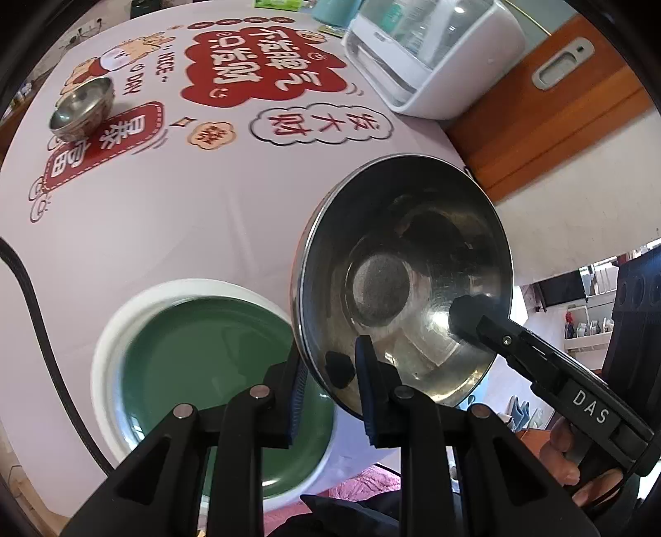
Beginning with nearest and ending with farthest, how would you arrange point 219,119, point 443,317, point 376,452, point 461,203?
1. point 461,203
2. point 443,317
3. point 376,452
4. point 219,119

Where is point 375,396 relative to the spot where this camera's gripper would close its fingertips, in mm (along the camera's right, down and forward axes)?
(15, 2, -56)

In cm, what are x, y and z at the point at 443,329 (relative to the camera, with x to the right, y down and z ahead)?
(6.8, 2.9, 13.9)

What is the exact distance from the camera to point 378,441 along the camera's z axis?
0.206 ft

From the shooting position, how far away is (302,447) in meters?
0.171

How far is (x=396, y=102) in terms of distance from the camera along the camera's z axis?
1.088 ft

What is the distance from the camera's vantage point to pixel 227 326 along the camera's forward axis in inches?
7.75

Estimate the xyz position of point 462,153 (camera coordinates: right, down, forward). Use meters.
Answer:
(0.259, -0.246, 0.398)

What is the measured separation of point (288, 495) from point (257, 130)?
15.27 inches

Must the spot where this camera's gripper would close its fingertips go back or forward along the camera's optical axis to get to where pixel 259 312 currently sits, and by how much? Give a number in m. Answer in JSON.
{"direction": "forward", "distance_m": 0.071}

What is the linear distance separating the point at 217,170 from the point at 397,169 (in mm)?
212

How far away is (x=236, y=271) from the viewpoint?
0.730ft

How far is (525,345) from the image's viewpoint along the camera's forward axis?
0.088m

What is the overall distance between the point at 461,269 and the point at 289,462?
0.626 feet

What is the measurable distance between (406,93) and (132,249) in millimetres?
421

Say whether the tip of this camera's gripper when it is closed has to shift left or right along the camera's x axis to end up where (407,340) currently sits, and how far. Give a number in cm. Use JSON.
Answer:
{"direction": "right", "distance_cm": 4.8}

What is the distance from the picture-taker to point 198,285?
191 mm

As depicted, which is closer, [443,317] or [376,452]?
[443,317]

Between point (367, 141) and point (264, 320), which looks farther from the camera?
point (367, 141)

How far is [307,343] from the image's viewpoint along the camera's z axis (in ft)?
0.273

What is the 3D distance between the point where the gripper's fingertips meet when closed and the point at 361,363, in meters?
0.040

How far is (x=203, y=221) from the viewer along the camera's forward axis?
22.2 cm

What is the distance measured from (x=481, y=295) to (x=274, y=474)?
0.663 ft

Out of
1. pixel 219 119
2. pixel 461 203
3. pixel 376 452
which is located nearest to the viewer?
pixel 461 203

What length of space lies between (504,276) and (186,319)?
228 mm

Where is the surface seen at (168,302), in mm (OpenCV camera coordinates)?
(-132, 18, 179)
